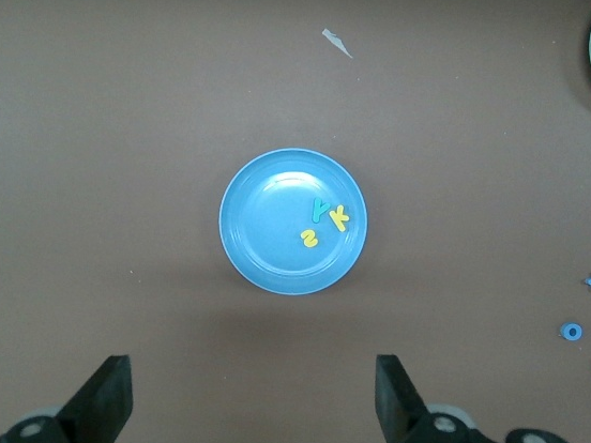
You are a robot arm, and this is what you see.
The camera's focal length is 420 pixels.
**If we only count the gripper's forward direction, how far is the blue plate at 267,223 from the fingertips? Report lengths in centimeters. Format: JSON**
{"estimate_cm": 41.1}

